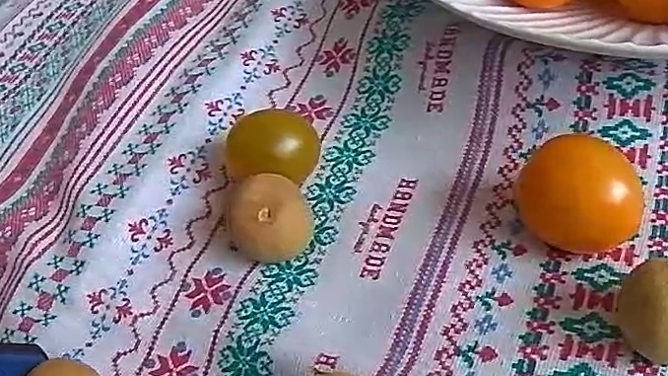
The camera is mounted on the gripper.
Q: If the yellow-green tomato at (271, 146) were exchanged with the orange tomato at (579, 192), would the yellow-green tomato at (271, 146) have to travel rightward in the camera's view?
A: Yes
Q: If a robot wrongly reported which side of the brown fruit at (269, 217) the orange tomato at (579, 192) is on, what did it report, left or right?
A: Left
